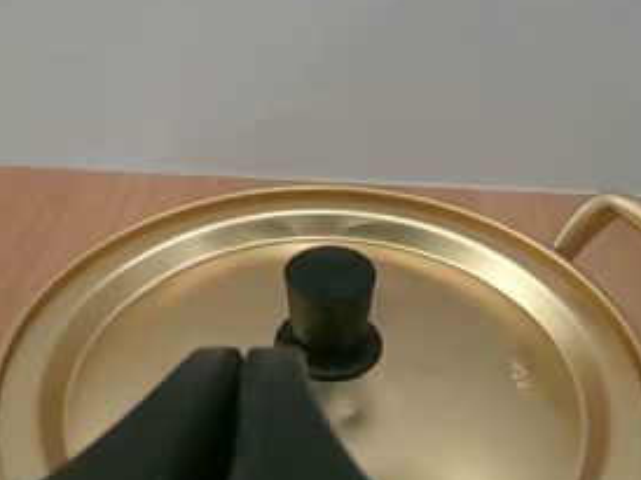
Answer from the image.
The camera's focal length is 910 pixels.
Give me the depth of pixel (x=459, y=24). 0.404m.
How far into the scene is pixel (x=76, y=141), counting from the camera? 0.453m.
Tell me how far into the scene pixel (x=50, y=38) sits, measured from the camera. 0.417m.
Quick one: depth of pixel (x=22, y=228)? 0.415m.
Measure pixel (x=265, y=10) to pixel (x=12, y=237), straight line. 0.151m.
